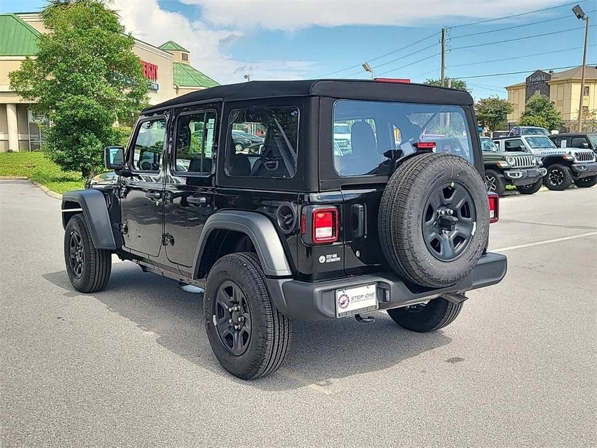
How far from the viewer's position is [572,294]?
644cm

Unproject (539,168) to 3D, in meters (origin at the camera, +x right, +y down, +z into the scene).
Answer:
(7.19, -1.64, 17.55)

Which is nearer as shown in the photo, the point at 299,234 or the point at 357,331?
the point at 299,234

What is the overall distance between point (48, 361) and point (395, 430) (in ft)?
8.73

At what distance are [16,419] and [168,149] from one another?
8.12 ft

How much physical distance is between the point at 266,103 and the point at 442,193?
4.38ft

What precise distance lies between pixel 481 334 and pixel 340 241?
6.63ft

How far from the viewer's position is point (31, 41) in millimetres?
38375

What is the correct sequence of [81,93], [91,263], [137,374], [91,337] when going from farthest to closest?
1. [81,93]
2. [91,263]
3. [91,337]
4. [137,374]

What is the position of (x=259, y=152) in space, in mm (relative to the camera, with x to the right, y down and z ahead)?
(-274, -504, 4160)

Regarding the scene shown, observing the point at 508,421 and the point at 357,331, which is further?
the point at 357,331

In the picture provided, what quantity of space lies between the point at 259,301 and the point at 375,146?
1338 mm

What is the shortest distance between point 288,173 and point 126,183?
8.10 ft

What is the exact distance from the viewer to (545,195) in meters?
17.8

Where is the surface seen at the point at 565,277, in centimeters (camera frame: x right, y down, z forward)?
(327, 66, 721)

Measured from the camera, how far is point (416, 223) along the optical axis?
12.0 ft

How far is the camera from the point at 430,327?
4.99m

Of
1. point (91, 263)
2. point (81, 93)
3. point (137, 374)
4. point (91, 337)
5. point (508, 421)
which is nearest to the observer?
point (508, 421)

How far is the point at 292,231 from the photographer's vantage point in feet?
12.2

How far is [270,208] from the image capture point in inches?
153

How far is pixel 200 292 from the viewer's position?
6.41m

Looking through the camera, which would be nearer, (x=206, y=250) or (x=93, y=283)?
(x=206, y=250)

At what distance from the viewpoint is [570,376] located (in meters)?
4.14
